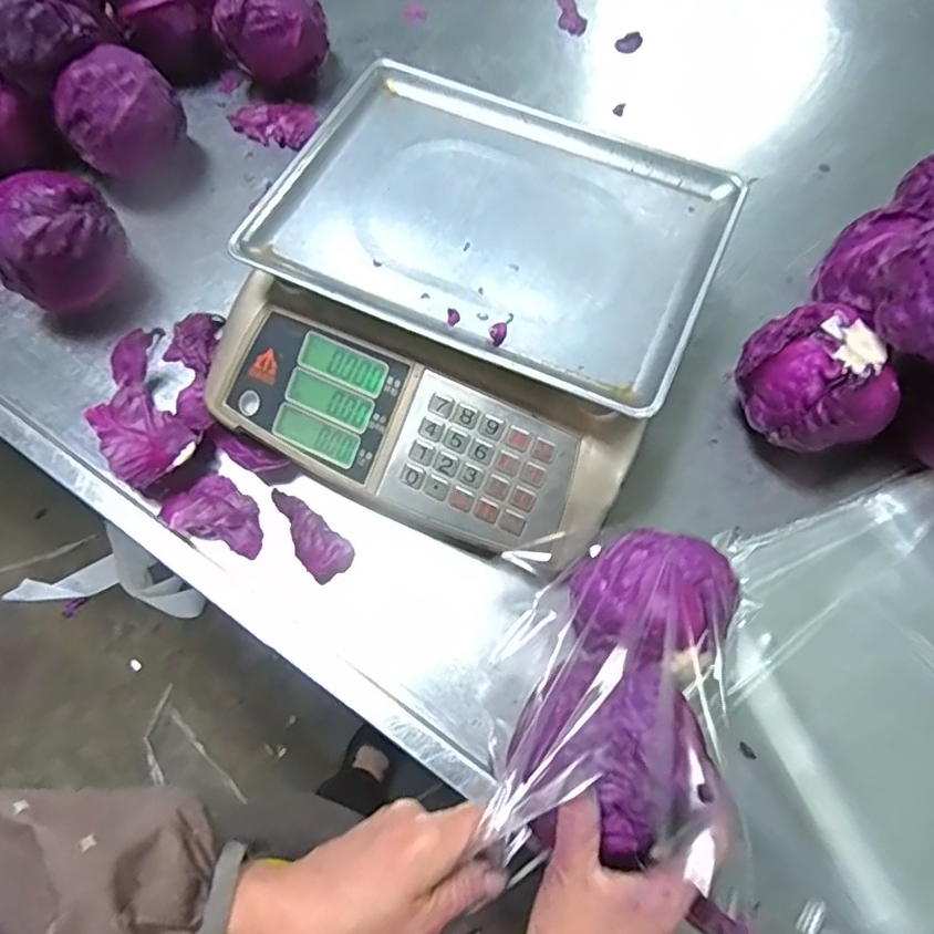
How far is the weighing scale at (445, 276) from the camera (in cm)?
51.8
